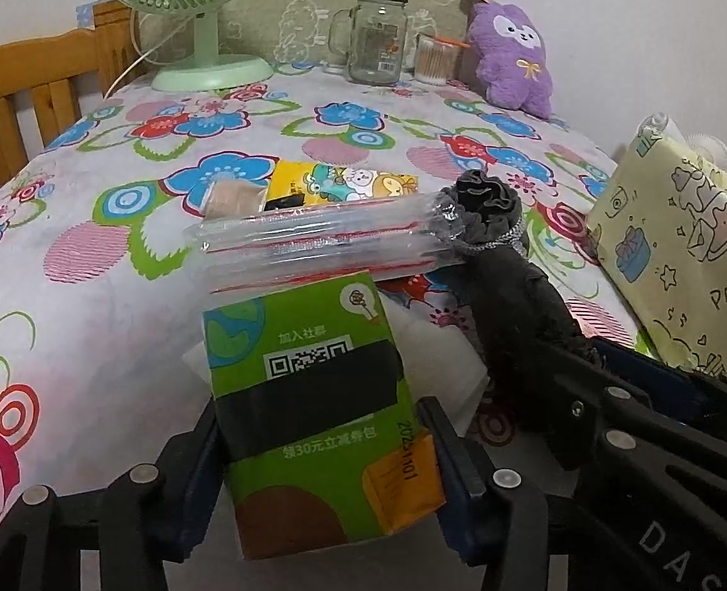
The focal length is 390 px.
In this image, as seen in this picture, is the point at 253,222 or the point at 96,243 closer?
the point at 253,222

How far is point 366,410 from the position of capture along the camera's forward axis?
0.092 m

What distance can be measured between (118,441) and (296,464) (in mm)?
76

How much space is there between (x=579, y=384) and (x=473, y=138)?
335 millimetres

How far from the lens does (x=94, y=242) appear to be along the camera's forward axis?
0.182 metres

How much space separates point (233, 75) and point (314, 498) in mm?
496

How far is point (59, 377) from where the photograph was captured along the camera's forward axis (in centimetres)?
12.1

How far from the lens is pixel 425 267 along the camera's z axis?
0.156m

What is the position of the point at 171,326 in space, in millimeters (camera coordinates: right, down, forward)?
(-82, 14, 152)

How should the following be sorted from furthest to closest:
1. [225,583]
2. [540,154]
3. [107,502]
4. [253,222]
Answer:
[540,154] → [253,222] → [225,583] → [107,502]

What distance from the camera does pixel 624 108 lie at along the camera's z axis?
66.6cm

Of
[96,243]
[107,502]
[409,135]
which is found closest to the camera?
[107,502]

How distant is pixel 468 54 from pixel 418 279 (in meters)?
0.558

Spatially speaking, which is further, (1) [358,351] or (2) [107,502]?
(1) [358,351]

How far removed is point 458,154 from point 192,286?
0.860 feet

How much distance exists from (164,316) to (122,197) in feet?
0.399

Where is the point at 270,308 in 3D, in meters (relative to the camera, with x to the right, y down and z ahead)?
(-0.026, 0.004, 0.106)

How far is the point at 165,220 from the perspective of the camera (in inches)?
8.04

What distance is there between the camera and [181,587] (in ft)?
0.267

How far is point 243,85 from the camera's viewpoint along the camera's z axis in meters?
0.430

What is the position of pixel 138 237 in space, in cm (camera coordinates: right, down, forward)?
(-12.6, -3.3, 19.0)

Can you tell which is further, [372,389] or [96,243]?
[96,243]

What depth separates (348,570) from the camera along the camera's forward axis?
0.096 m
